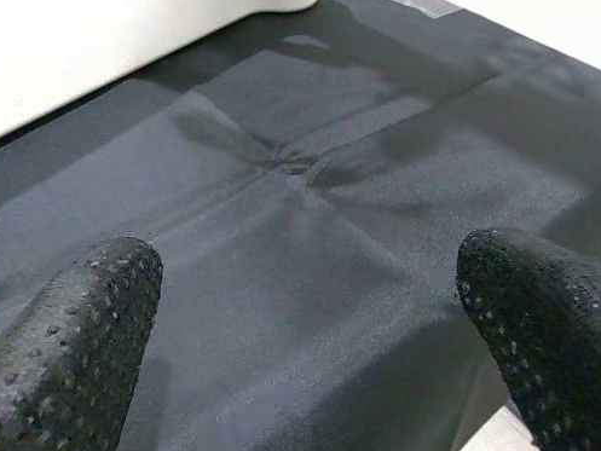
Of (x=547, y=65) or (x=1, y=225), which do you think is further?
(x=547, y=65)

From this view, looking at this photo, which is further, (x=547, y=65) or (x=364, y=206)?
(x=547, y=65)

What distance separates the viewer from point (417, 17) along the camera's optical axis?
361mm

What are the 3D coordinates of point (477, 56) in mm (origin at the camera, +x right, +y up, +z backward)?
(118, 113, -329)

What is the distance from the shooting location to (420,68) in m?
0.31

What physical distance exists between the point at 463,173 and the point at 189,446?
0.17m

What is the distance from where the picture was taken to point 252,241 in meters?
0.20

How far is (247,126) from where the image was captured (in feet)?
0.81

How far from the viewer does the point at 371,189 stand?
226 millimetres

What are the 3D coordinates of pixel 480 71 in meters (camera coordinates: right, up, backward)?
(0.114, 0.098, -0.313)

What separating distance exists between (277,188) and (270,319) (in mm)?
68

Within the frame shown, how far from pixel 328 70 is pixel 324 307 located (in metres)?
0.17

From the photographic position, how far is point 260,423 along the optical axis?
0.15 meters

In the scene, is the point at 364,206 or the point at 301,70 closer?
the point at 364,206

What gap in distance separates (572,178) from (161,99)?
0.697 feet

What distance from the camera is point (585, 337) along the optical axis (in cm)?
6.9

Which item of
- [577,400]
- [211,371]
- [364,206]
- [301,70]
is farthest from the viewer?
[301,70]

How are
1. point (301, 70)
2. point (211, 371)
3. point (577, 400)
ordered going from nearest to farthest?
point (577, 400)
point (211, 371)
point (301, 70)

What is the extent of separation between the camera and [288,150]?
239mm

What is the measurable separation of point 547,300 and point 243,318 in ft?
0.38

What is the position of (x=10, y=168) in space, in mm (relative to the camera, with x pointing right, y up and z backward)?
(-127, 25, -208)

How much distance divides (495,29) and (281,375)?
314 millimetres

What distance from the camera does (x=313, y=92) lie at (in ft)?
0.90
